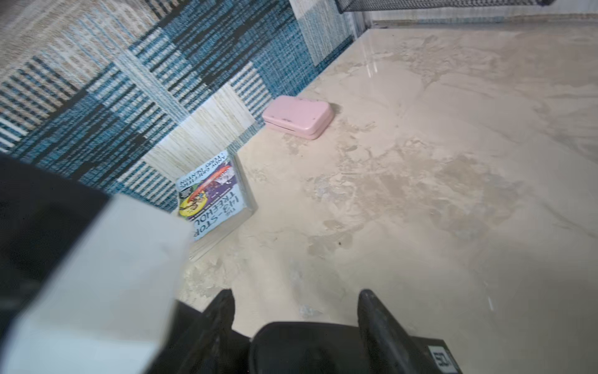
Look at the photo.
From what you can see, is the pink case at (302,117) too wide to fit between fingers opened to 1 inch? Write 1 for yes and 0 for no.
1
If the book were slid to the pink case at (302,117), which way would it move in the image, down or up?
up
